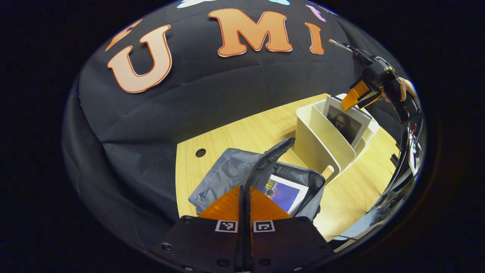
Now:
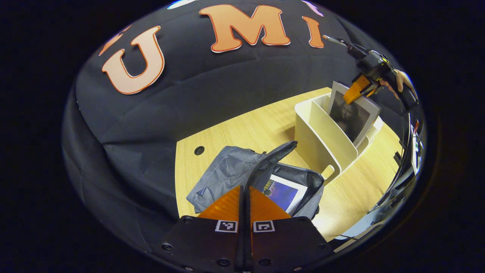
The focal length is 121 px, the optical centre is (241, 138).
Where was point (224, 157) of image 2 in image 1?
[226, 159]
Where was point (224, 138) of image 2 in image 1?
[226, 142]
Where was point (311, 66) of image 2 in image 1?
[311, 72]
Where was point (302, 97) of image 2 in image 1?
[301, 103]
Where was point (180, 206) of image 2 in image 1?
[180, 207]
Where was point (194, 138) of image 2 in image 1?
[196, 140]
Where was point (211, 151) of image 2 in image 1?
[213, 153]
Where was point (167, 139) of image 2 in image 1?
[168, 141]
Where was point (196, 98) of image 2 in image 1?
[199, 101]
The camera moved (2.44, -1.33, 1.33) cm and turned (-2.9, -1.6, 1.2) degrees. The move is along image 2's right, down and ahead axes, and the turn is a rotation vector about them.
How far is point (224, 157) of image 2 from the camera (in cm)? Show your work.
In image 1: (226, 159)
Lens distortion: small
With the camera's turn undone = (226, 159) rotated by (2.9, 1.6, -1.2) degrees = (230, 153)
Shift in x = 230 − 224 = 6 px, too small to triangulate
Depth by eye ≈ 48.9 cm
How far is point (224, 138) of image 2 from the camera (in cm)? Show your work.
In image 1: (226, 142)
Lens distortion: small
With the camera's turn undone = (226, 142) rotated by (2.9, 1.6, -1.2) degrees = (229, 136)
Shift in x = 229 − 224 = 5 px, too small to triangulate
Depth by eye ≈ 62.8 cm
